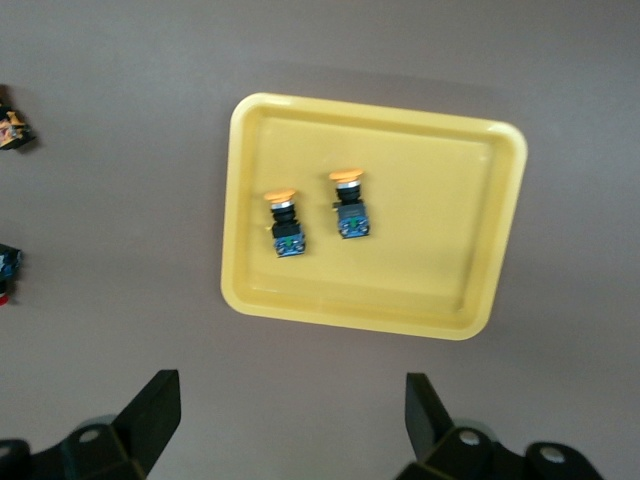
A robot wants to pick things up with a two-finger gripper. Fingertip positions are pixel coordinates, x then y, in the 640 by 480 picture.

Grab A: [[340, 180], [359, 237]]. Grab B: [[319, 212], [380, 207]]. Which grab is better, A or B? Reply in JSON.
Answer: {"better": "B", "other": "finger_hits_object"}

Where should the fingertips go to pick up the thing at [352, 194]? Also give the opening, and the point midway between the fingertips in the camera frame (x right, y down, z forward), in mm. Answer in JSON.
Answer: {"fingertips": [[324, 206], [372, 199]], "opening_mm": 58, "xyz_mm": [31, -46, 468]}

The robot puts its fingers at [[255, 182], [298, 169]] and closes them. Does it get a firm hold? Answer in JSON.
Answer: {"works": false, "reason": "misses"}

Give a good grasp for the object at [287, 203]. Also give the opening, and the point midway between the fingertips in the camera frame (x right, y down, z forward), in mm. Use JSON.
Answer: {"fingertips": [[265, 226], [309, 217]], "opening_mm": 56, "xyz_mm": [-43, -24, 477]}

